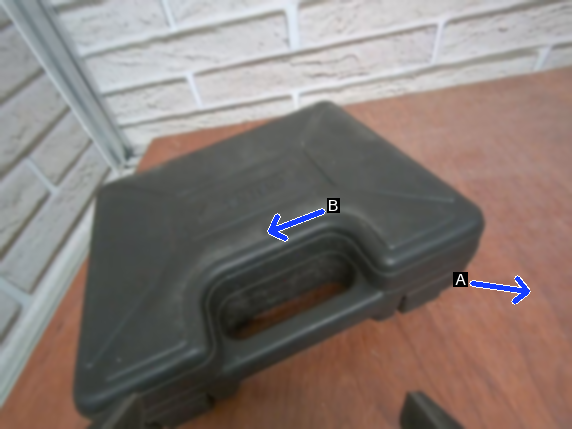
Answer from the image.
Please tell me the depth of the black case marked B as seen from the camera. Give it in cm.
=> 17.5
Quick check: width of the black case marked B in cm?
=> 23.0
